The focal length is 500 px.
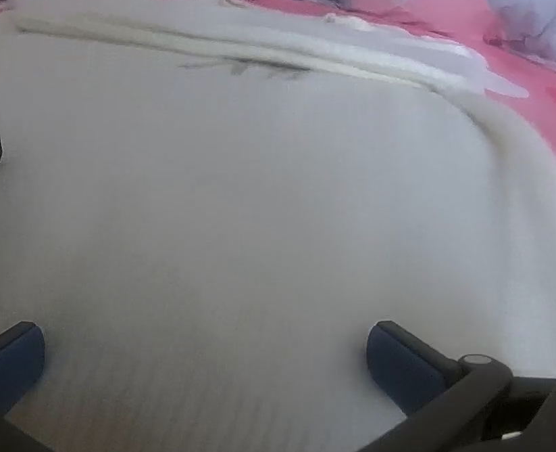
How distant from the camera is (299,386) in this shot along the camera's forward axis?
0.132 meters

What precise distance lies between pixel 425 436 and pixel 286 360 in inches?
2.86

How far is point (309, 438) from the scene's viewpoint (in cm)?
11.9

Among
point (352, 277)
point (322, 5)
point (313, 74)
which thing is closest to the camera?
point (352, 277)

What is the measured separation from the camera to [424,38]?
0.596 metres

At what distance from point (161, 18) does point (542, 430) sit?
409 millimetres

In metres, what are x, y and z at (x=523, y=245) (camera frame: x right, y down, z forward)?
(0.101, 0.008, 0.190)

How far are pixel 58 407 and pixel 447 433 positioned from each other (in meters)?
0.096

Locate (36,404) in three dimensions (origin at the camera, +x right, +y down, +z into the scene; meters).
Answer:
(-0.061, 0.047, 0.115)

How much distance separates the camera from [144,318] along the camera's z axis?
5.63 inches

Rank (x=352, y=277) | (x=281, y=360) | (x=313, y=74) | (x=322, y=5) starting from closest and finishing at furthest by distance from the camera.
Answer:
(x=281, y=360), (x=352, y=277), (x=313, y=74), (x=322, y=5)

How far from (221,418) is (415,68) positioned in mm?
315

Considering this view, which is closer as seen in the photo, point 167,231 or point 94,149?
point 167,231

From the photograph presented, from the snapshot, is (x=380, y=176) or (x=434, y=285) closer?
(x=434, y=285)

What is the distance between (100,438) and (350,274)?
0.096 metres

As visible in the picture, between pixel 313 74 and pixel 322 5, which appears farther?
pixel 322 5

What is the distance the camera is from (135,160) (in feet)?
0.677

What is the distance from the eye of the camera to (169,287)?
153mm

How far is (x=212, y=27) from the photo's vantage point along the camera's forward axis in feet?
1.248

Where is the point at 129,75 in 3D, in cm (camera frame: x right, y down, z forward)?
(-9.4, -9.7, 30.5)

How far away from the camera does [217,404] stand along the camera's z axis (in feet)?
0.410

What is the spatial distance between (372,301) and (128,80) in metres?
0.214

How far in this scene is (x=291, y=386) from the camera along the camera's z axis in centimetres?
13.2
